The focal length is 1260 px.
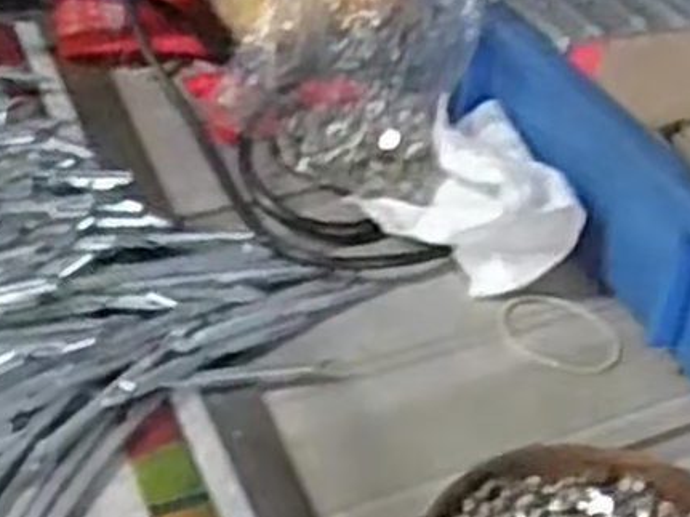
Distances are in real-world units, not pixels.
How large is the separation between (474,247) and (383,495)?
0.12 m

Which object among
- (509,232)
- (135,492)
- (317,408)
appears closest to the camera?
(135,492)

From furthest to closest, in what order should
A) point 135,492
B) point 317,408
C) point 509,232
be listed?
point 509,232 → point 317,408 → point 135,492

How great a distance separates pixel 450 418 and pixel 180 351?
0.320 feet

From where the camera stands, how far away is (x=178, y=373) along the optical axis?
431 mm

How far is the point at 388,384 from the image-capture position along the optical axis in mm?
450

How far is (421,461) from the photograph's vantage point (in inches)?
16.61

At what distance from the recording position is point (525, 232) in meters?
0.49

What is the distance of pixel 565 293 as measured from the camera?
0.50 metres

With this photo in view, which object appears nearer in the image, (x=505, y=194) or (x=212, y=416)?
(x=212, y=416)

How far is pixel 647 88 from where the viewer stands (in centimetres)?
51.2

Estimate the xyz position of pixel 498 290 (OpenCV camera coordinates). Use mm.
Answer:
(60, 13, 489)

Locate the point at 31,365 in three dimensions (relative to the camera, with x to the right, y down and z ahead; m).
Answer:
(-0.102, 0.035, 0.409)

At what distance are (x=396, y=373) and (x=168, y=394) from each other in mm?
84

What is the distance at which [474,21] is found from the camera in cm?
50.3

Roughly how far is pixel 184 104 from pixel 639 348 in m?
0.23

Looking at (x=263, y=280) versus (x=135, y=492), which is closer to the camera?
(x=135, y=492)

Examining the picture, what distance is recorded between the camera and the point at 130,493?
1.289ft

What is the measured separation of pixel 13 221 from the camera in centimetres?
44.9

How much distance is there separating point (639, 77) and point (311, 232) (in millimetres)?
146

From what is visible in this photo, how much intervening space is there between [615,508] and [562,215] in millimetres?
140

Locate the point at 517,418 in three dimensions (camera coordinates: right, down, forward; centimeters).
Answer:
(6.1, 5.6, 44.3)

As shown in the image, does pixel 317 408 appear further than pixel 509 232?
No
